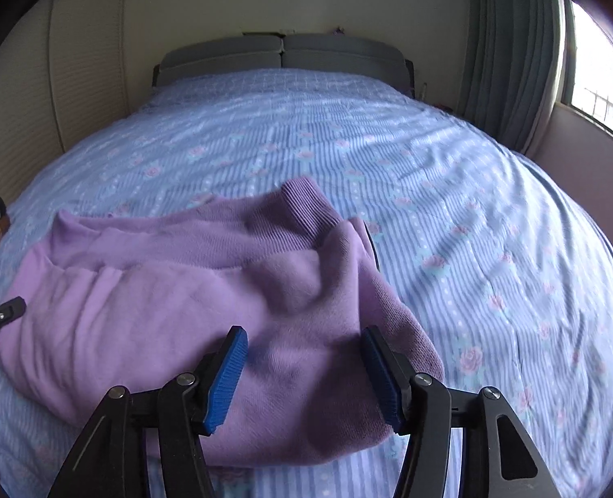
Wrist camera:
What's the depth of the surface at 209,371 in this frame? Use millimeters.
The surface at 209,371 lies at roughly 76 mm from the camera.
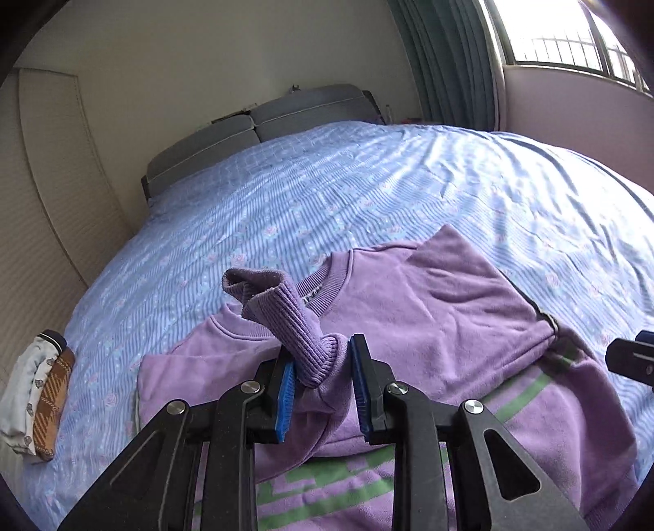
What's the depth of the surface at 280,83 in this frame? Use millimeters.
The surface at 280,83 lies at roughly 1578 mm from the camera.
